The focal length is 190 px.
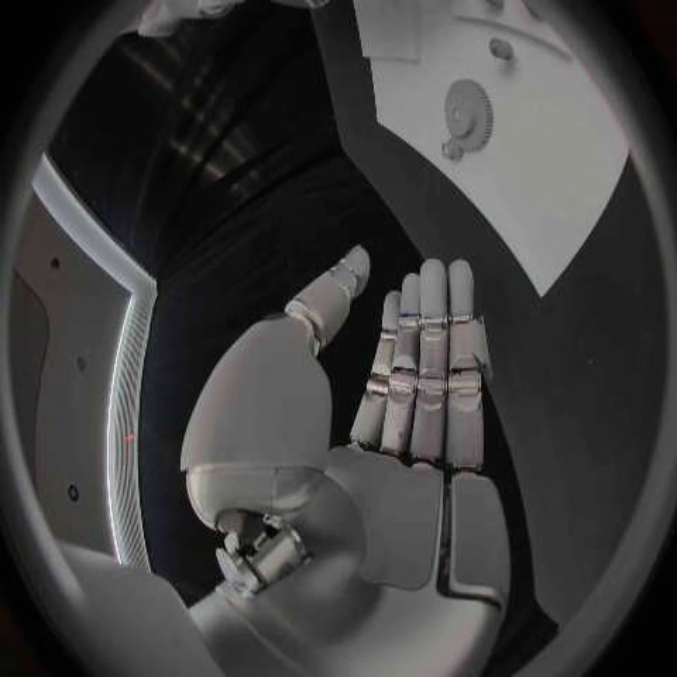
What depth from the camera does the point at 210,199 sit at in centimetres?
111.1

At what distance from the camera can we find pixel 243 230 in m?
1.191

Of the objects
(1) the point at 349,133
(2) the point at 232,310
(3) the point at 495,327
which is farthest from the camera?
(2) the point at 232,310

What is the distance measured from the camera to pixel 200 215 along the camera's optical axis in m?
1.138

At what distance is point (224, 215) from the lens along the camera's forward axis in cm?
125.4

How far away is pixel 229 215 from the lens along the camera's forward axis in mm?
1277

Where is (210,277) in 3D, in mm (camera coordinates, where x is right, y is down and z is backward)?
(-867, -326, -1078)

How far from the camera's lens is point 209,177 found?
997 millimetres

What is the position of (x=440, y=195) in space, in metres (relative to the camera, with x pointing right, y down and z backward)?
(0.151, -0.174, -0.235)

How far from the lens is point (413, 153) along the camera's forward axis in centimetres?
24.7

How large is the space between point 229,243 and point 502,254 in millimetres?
1480

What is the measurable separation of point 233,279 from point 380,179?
38.29 inches

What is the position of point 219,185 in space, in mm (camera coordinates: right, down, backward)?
(-907, -914, -1081)

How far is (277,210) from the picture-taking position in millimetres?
1209

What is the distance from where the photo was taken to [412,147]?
0.786 ft

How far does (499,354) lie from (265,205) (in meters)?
1.551

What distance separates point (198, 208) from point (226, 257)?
48.0 centimetres

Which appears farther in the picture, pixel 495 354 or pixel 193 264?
pixel 193 264

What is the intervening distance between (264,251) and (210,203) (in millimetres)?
668

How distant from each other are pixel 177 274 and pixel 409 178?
168.2 centimetres

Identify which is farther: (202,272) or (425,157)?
(202,272)

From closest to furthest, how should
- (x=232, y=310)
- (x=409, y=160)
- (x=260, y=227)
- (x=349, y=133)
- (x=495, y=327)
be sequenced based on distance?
(x=495, y=327)
(x=409, y=160)
(x=349, y=133)
(x=232, y=310)
(x=260, y=227)
